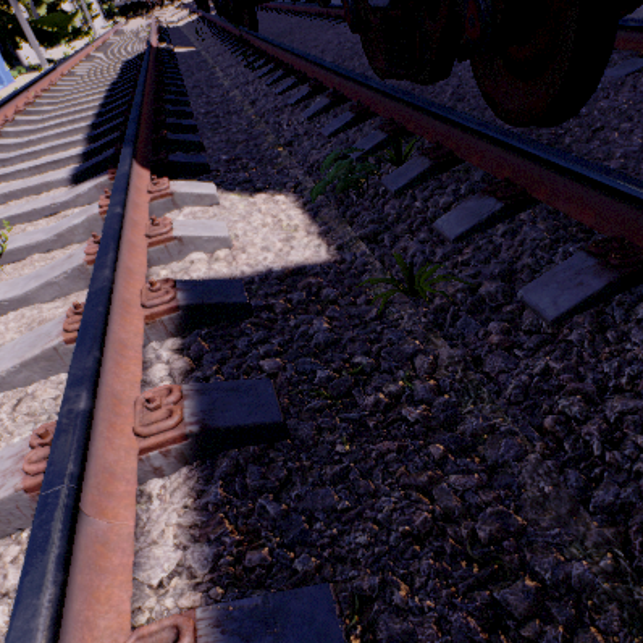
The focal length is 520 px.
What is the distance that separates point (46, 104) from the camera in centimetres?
909

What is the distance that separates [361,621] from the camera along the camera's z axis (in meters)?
1.02

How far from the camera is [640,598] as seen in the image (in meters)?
1.00

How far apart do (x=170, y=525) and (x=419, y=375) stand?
0.92 m

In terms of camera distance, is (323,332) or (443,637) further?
(323,332)

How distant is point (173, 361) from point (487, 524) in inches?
50.9

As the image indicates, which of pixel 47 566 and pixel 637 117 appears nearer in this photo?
pixel 47 566

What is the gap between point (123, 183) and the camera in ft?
9.94

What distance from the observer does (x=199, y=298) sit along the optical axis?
2144 mm

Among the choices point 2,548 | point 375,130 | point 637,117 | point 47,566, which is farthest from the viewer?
point 375,130

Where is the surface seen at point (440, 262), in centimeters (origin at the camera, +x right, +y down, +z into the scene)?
(54, -25, 233)

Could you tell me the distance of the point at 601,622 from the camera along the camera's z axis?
3.20 feet

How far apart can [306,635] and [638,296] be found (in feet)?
4.98

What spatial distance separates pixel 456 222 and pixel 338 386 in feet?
3.77

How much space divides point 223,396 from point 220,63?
10216 mm

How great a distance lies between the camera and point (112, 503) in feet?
4.00

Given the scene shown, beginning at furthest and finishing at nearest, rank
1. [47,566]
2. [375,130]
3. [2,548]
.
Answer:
[375,130], [2,548], [47,566]

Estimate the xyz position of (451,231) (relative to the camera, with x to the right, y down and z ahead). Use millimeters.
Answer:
(613, -401, 2436)

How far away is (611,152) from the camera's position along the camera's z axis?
107 inches

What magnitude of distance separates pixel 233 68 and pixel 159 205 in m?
6.85

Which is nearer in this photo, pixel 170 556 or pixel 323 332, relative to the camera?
pixel 170 556

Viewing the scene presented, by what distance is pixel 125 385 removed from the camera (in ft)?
5.37

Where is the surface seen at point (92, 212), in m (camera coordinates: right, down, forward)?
(-1.37, -0.63, 3.36)
